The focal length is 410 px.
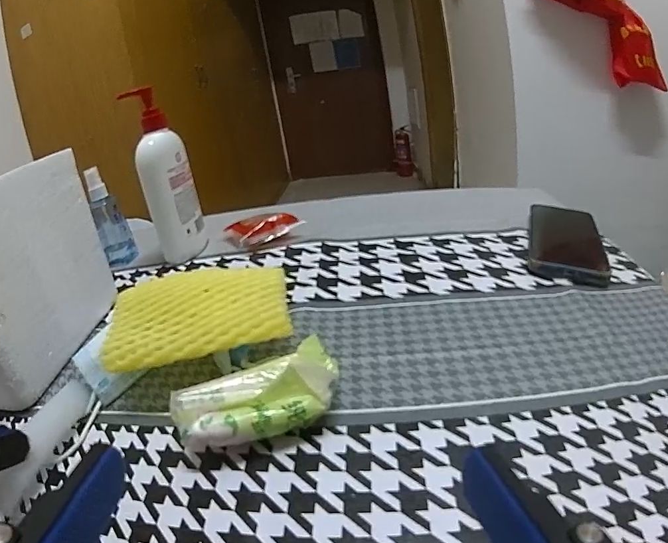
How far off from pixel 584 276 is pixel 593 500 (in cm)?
20.6

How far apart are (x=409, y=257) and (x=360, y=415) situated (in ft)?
0.625

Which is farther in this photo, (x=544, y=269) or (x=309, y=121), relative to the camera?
(x=309, y=121)

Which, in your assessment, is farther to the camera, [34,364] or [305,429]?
[34,364]

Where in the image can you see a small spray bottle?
[106,224]

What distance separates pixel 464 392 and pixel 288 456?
0.099m

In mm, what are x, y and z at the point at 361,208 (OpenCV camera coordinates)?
(34, -79, 499)

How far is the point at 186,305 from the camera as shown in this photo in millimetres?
224

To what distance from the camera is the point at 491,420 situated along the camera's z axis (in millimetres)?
185

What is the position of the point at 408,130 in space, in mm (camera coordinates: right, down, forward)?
(704, -1318, 3587)

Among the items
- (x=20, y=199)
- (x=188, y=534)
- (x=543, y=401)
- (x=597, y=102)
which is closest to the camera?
(x=188, y=534)

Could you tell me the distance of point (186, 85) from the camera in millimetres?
1710

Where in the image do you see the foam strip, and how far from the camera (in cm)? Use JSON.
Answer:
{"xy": [48, 433], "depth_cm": 18.0}

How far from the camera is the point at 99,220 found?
431mm

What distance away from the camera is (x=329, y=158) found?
385.0cm

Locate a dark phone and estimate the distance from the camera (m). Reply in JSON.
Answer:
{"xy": [566, 244], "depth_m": 0.330}

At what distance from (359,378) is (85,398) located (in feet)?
0.586

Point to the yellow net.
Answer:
[198, 316]

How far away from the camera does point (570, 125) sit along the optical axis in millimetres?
1126

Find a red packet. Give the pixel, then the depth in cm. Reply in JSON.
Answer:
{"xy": [262, 228], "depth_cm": 41.5}

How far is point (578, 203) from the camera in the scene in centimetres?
123.9

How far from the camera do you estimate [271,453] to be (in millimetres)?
182

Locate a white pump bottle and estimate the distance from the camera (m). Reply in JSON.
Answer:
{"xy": [165, 190], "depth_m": 0.386}
